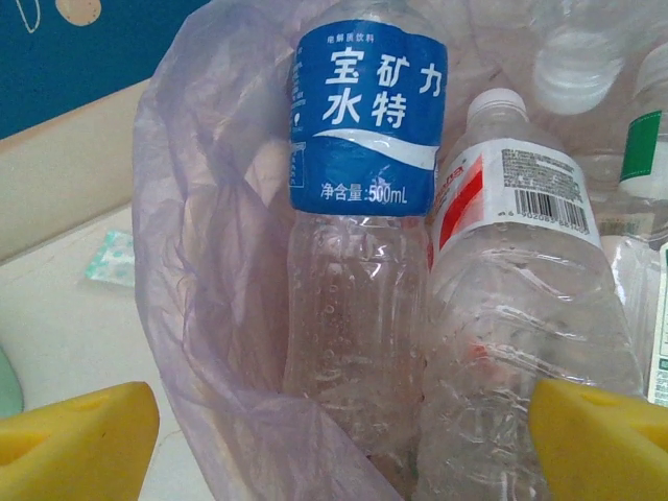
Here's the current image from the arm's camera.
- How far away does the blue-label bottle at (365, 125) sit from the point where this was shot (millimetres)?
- 138 millimetres
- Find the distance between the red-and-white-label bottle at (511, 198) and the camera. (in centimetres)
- 15.4 centimetres
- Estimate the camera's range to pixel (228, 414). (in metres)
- 0.099 metres
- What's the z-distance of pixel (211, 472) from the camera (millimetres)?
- 94 millimetres
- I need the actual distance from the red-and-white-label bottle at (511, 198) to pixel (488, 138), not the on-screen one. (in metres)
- 0.038 metres
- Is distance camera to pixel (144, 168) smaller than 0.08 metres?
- no
